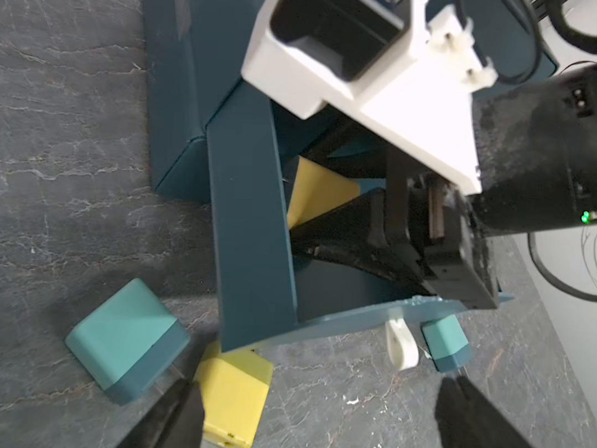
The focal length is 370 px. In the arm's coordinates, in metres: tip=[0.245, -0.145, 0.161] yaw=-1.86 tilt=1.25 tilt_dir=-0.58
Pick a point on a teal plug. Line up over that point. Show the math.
Teal plug: pixel (125, 342)
Going straight down, the gripper lands at: (114, 445)
Gap right in the picture ~ -0.016 m, after correcting for the viewing angle (in raw pixels, the point is right of the landing spot)
Gap up in the picture ~ 0.038 m
Picture right, in the arm's axes = (cos(yaw), sin(yaw)) = (cos(-1.86), sin(-1.86)) = (-0.285, -0.958)
Picture up, in the arm's axes = (-sin(yaw), cos(yaw)) = (0.958, -0.285)
Move = gap right * picture right + gap up * picture up = -0.016 * (-0.285, -0.958) + 0.038 * (0.958, -0.285) = (0.041, 0.004) m
Goal = tip + move = (0.245, -0.145) + (0.041, 0.004) = (0.286, -0.141) m
Length of the move = sqrt(0.041**2 + 0.004**2) = 0.041 m
Lined up before moving (within 0.02 m)? 0.041 >= 0.02, so no
